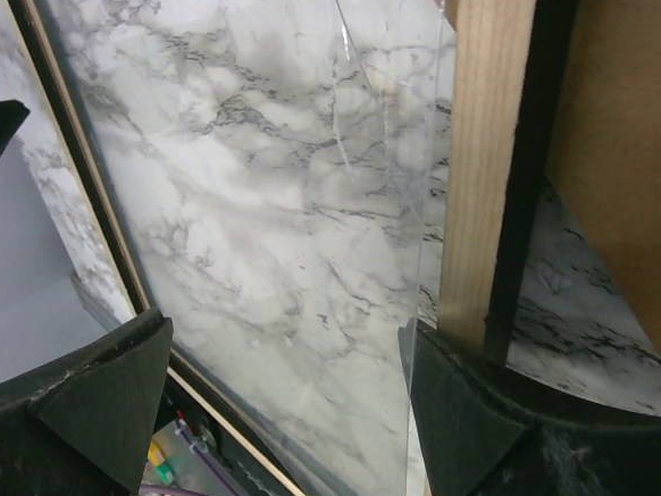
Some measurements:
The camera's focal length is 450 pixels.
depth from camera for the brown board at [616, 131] About 95 mm.
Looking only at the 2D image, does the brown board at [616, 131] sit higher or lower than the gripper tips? The brown board at [616, 131] is higher in the 2D image.
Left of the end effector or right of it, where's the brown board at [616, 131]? I'd say right.
